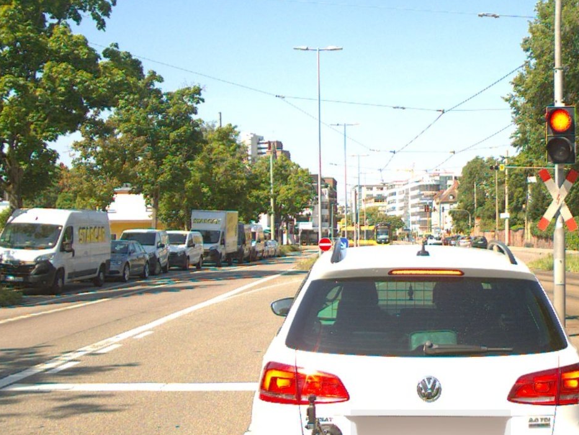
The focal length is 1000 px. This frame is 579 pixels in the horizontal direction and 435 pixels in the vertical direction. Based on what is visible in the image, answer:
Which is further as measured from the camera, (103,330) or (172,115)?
(172,115)

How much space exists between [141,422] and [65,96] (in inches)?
1050

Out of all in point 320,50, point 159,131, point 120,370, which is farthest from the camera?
point 159,131

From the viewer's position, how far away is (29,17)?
117 feet

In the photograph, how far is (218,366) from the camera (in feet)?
38.6

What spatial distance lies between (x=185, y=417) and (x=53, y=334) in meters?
8.40

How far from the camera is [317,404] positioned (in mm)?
4641

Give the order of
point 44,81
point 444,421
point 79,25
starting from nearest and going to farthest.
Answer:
1. point 444,421
2. point 44,81
3. point 79,25

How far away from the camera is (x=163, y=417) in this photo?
858cm

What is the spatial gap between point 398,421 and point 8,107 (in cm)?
3080

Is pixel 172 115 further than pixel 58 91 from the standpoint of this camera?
Yes

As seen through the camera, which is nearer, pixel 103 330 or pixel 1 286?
pixel 103 330

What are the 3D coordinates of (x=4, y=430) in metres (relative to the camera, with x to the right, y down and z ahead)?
(-2.23, 1.60, 8.18)

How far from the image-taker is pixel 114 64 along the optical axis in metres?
35.1

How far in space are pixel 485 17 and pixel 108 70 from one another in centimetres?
1808

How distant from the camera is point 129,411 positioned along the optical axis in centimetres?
889

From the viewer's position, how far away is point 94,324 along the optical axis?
18.4 m

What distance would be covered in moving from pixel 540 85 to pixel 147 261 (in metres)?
27.1

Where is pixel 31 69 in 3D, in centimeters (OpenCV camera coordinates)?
(-872, -479, 3551)

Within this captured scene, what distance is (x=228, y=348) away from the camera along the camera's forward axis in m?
13.7

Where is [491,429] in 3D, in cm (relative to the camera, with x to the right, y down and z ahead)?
(89, 89, 436)

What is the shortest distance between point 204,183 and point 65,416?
56.7 m

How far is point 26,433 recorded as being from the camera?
26.3 ft
